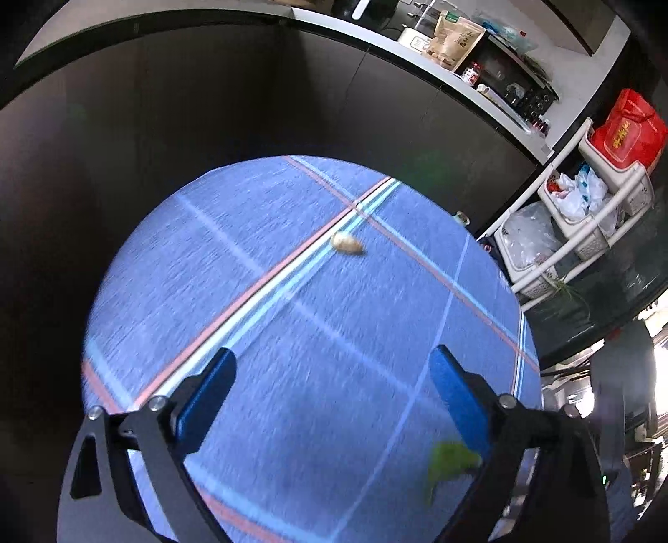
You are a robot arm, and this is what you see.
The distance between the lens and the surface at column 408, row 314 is ten inches.
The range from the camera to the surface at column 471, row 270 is thirteen inches.
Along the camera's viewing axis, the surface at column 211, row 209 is nine inches out.
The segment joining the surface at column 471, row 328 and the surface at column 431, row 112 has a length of thirty-four inches.
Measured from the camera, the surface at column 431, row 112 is thirty-one inches away.
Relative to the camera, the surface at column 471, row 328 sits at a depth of eleven inches.
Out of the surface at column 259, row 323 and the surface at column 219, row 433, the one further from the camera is the surface at column 259, row 323.
